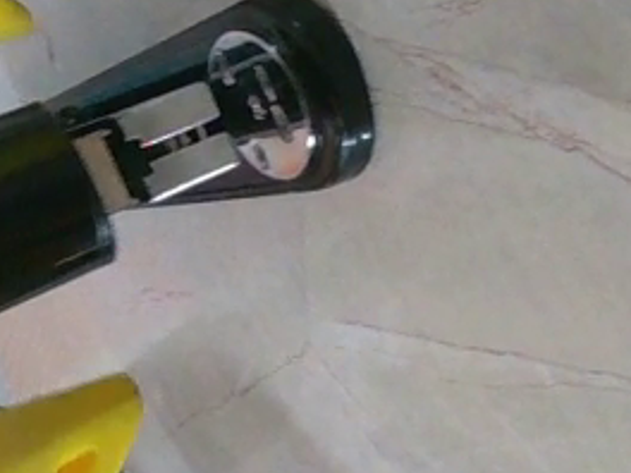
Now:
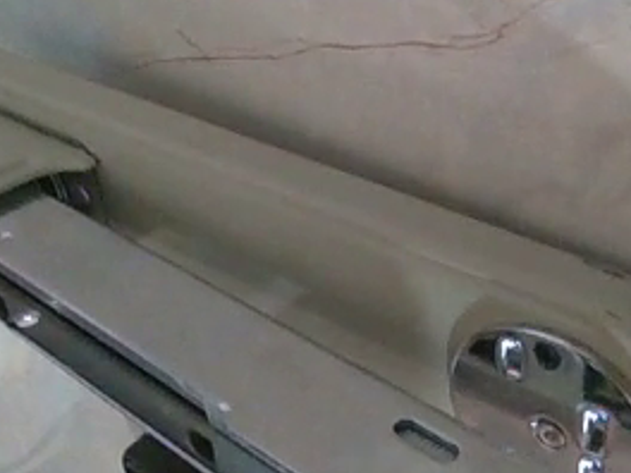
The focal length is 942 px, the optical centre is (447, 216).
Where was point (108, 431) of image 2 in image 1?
hidden
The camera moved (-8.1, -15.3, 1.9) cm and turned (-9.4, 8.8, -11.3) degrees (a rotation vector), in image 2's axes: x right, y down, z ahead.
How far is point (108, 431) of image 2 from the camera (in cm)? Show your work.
Same point in image 1: hidden, so can't triangulate
Depth ≈ 25.0 cm
